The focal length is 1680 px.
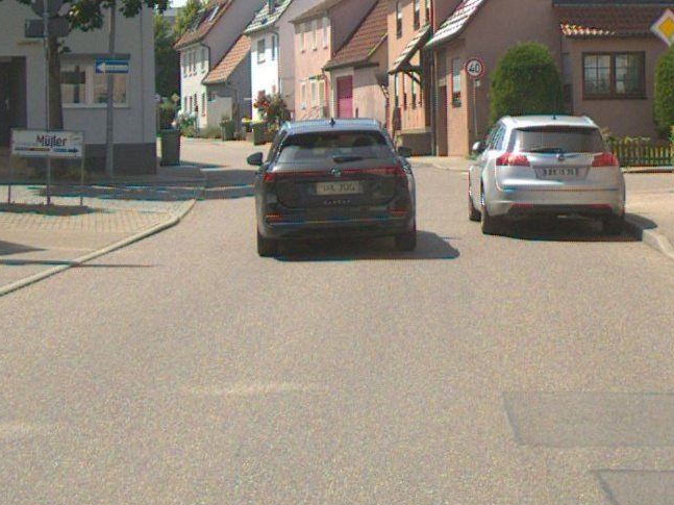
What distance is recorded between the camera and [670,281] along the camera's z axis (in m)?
15.1

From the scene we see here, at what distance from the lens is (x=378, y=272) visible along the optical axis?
16.1 meters

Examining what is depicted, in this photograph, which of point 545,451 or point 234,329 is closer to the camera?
point 545,451

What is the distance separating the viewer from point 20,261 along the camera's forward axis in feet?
61.3

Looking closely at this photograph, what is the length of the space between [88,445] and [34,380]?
2.46 m

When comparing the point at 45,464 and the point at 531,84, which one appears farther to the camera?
the point at 531,84

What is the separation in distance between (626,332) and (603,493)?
4917 millimetres

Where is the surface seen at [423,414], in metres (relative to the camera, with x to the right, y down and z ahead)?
(0.44, 0.78, 8.62)

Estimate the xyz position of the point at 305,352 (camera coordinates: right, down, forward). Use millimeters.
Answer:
(-195, 611, 10933)

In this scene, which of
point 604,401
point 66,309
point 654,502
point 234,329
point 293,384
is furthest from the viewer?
point 66,309

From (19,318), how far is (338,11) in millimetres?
64233

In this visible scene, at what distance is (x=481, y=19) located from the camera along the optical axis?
50.0 metres

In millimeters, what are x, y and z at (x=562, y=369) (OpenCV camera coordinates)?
(1342, 662, 10061)

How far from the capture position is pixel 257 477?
7.28 metres

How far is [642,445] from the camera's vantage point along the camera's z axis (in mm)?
7828

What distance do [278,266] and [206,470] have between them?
983 centimetres

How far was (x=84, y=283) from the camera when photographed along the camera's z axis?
1644 cm

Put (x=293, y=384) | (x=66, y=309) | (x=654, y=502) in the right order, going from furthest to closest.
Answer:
(x=66, y=309)
(x=293, y=384)
(x=654, y=502)

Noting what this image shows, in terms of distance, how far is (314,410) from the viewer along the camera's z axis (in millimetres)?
8913

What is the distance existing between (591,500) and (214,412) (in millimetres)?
2647

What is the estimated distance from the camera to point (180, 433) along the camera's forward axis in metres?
8.35

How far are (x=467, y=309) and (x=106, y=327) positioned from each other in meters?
2.74

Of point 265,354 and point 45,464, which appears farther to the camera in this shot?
point 265,354
